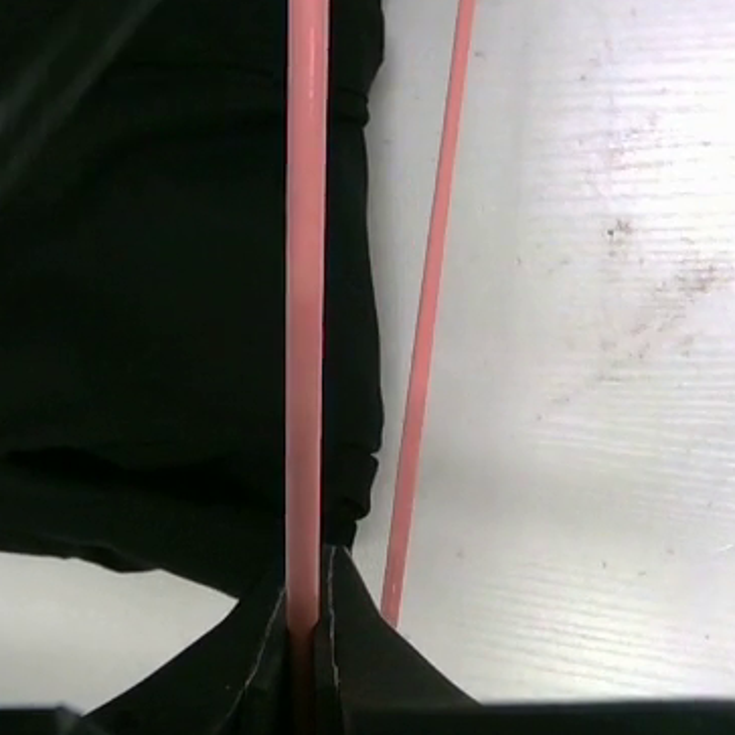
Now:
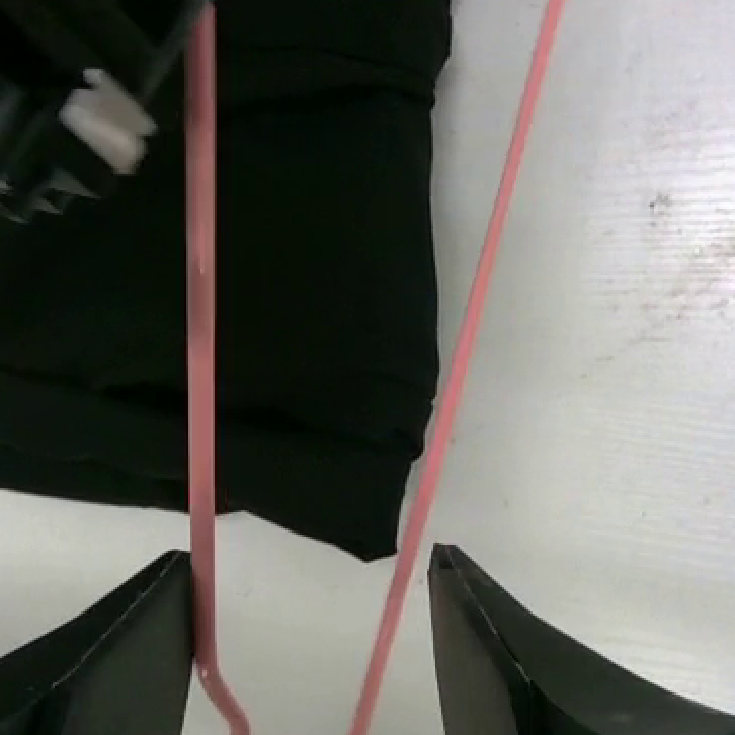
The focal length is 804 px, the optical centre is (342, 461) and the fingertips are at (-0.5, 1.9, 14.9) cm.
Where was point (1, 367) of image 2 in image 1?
out of view
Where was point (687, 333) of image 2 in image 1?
[649, 373]
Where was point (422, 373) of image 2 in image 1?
[366, 432]
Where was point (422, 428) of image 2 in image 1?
[368, 486]
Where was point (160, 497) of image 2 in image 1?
[82, 552]
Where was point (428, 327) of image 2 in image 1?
[370, 379]
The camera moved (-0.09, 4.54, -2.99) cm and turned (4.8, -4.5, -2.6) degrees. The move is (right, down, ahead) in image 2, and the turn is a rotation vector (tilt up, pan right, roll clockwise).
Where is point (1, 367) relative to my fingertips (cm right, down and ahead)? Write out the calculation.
Same point in image 1: out of view, so can't triangulate
Depth ≈ 34.6 cm
Right of the camera = (x − centre x) × depth / focal length = (1 − 342) × 34.6 / 804 = -14.7 cm
Down from the camera = (y − centre y) × depth / focal length = (367 − 461) × 34.6 / 804 = -4.0 cm
Offset = (right, down, depth) − fingertips = (-14.7, -4.0, 34.6) − (-0.5, 1.9, 14.9) = (-14.2, -5.9, 19.7) cm
Between the fingers? no
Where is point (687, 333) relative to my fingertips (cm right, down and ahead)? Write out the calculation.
Same point in image 1: (649, 373)
Lens distortion: small
With the camera's turn undone = (649, 373) rotated by (-4.8, 4.5, 2.6) degrees = (724, 455)
Shift in y = 455 − 333 = 122 px
Pixels from centre = 455 − 461 = -6 px
Depth = (focal length × move down − pixels from centre × move ahead) / shift = (804 × 4.54 − (-6) × (-2.99)) / 122 = (3650.16 − 17.94) / 122 = 3632.22 / 122 = 29.8 cm
Right of the camera = (x − centre x) × depth / focal length = (687 − 342) × 29.8 / 804 = 12.8 cm
Down from the camera = (y − centre y) × depth / focal length = (333 − 461) × 29.8 / 804 = -4.7 cm
Offset = (right, down, depth) − fingertips = (12.8, -4.7, 29.8) − (-0.5, 1.9, 14.9) = (13.3, -6.6, 14.9) cm
Between the fingers? no
